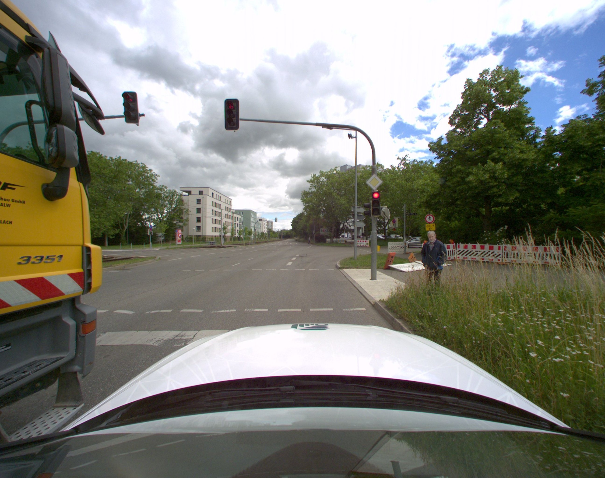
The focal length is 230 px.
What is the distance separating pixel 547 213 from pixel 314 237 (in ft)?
133

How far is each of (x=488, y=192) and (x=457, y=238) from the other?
523 centimetres

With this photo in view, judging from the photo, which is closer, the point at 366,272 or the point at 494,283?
the point at 494,283

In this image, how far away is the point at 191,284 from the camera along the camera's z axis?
7.70 m

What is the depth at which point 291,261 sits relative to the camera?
14.2 m

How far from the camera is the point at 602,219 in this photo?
32.9 feet

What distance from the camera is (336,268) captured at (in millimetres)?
11212

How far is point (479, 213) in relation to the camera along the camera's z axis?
63.5 ft

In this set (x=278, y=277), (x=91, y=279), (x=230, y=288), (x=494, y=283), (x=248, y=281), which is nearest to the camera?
(x=91, y=279)

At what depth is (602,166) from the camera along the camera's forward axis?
10.6m

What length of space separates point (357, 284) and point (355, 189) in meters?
8.22

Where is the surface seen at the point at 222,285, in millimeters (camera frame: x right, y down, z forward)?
(-2775, 1562, 7464)

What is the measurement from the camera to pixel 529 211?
15.7 m

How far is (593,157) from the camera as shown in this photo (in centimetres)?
1102

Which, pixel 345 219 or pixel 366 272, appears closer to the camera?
pixel 366 272

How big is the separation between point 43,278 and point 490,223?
19.3 meters

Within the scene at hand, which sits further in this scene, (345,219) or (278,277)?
(345,219)

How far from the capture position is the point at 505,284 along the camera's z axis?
3.89 metres

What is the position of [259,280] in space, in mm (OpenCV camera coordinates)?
(-1684, 1533, 8153)

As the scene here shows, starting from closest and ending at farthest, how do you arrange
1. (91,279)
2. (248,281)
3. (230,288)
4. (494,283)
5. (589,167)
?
(91,279)
(494,283)
(230,288)
(248,281)
(589,167)

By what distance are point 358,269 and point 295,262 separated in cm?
464

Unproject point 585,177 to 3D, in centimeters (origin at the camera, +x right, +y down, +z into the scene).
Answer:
(1459, -311, 1186)

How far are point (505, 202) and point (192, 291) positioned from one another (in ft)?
58.0
